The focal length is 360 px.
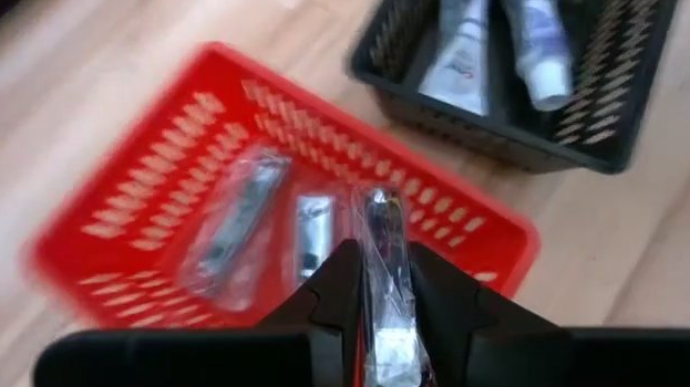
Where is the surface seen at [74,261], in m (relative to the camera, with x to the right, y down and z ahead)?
(-0.104, 0.026, 0.138)

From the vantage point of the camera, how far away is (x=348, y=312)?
0.07m

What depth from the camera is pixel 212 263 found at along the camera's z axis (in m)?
0.17

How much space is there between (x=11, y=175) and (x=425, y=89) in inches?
9.15

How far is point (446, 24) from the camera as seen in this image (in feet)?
0.64

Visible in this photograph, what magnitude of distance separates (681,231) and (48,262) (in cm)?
27.3

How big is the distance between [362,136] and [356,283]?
71mm

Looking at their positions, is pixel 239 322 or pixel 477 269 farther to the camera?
pixel 239 322

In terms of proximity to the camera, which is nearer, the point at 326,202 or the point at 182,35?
the point at 326,202

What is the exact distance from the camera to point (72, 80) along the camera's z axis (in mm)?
217

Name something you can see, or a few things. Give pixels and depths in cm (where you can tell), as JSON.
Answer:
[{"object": "red bin", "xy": [138, 217], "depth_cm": 15.9}, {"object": "slim clear-wrapped toiletry", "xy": [379, 234]}]

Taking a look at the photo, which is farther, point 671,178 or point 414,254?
point 671,178

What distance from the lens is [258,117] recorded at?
17.9 centimetres

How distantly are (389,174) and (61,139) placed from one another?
0.630 feet

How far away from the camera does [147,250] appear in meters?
0.17

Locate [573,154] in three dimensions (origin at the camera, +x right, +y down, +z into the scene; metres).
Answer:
(0.083, -0.014, 0.128)

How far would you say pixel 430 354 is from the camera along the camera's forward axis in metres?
0.08

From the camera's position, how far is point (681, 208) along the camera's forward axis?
171mm
